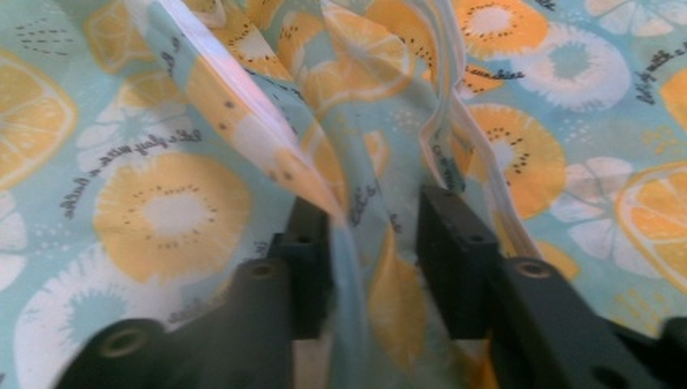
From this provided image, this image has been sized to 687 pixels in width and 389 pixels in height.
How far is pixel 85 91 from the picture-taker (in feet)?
0.434

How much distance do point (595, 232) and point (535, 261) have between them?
6.1cm

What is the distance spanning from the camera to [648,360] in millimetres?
61

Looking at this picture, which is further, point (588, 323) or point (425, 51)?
point (425, 51)

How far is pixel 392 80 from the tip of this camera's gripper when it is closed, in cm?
5.4

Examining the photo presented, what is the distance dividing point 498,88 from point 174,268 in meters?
0.134

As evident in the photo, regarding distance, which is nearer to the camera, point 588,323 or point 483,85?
point 588,323

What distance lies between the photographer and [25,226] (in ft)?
0.312

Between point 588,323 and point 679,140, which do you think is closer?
point 588,323

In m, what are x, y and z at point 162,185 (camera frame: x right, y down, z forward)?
(-0.053, -0.002, 0.104)

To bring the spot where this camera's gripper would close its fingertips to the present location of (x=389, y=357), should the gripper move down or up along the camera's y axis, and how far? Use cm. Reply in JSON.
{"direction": "down", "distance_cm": 3.0}

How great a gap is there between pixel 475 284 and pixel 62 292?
0.098 metres

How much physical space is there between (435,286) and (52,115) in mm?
142

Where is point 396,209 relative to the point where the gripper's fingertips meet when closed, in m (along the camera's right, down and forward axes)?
(0.006, -0.002, -0.015)

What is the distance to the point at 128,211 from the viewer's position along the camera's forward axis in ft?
0.321

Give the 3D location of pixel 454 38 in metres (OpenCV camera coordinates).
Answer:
(0.044, -0.061, 0.137)

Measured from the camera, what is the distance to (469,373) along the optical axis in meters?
0.079

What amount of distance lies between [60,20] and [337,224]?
0.539 ft

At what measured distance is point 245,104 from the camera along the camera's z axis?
99mm

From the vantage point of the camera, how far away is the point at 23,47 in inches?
5.68

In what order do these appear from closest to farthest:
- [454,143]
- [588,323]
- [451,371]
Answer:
[588,323], [451,371], [454,143]

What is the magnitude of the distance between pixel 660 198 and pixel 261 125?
5.32 inches

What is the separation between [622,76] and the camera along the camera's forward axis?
14.4 centimetres

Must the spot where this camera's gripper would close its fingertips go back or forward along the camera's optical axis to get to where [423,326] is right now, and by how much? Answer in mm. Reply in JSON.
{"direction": "back", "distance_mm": 30}

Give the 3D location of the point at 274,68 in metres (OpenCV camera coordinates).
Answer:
(-0.027, -0.050, 0.141)

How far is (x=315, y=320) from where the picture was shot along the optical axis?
78mm

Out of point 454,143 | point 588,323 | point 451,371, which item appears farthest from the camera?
point 454,143
